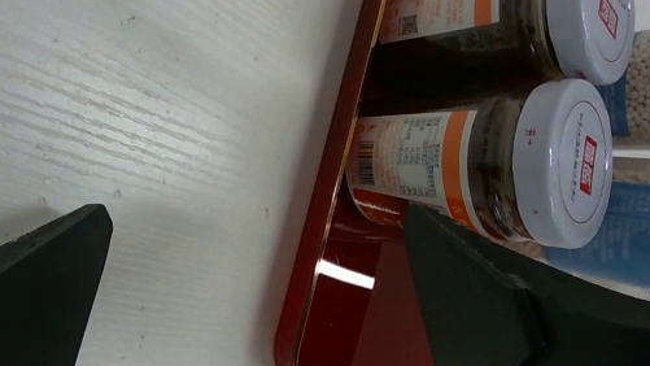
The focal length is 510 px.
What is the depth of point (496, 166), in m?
0.178
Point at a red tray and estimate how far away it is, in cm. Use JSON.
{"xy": [353, 360], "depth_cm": 24.9}
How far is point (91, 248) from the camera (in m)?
0.138
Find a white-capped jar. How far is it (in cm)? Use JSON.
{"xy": [515, 165], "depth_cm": 17.3}
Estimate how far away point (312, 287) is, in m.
0.204
